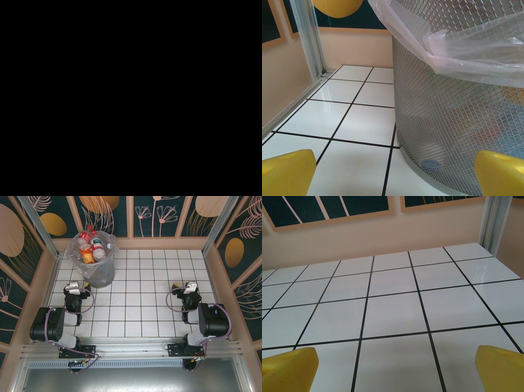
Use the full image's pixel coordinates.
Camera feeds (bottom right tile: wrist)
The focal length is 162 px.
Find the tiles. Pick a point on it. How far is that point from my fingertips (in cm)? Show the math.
Where the fingertips would meet: pixel (396, 355), depth ≈ 9.3 cm
Tiles: pixel (393, 306), depth ≈ 28.4 cm
Ahead = object depth - fingertip depth = 28.4 - 9.3 = 19.1 cm
Right of the fingertips ≈ -0.2 cm
Down from the fingertips ≈ -1.6 cm
Total distance = √(ahead² + right² + down²) = √(19.1² + (-0.2)² + (-1.6)²) = 19.2 cm
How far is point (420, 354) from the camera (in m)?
0.20
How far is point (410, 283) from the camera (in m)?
0.33
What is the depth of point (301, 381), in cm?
7.9
